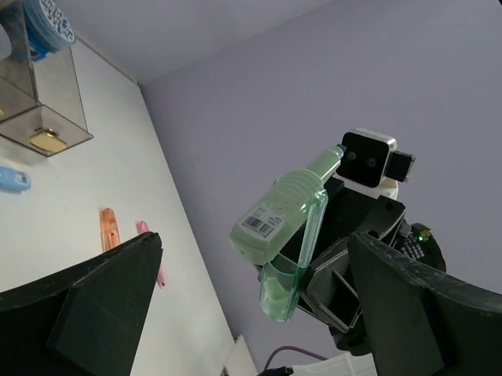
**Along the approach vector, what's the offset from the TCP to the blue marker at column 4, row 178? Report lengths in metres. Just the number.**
0.139

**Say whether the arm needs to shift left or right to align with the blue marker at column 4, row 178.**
left

